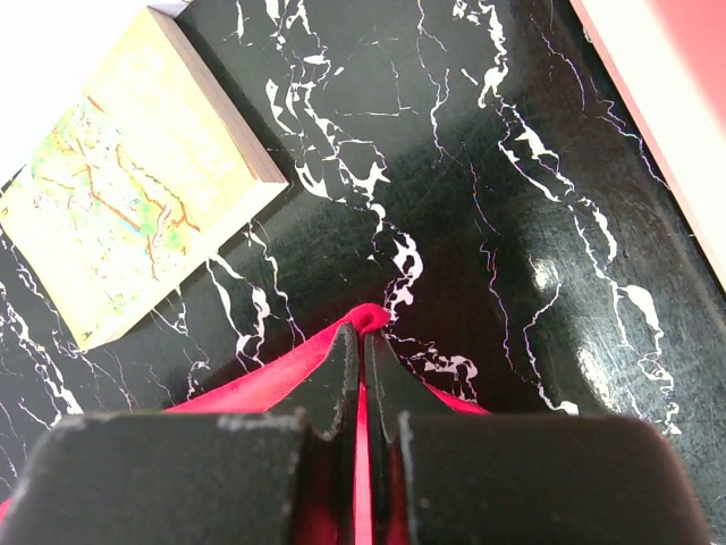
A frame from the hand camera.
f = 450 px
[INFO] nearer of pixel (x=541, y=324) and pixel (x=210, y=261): pixel (x=541, y=324)
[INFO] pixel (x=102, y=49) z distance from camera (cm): 27.6
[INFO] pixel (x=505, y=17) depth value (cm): 22.2
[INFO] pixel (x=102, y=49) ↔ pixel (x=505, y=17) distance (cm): 24.3
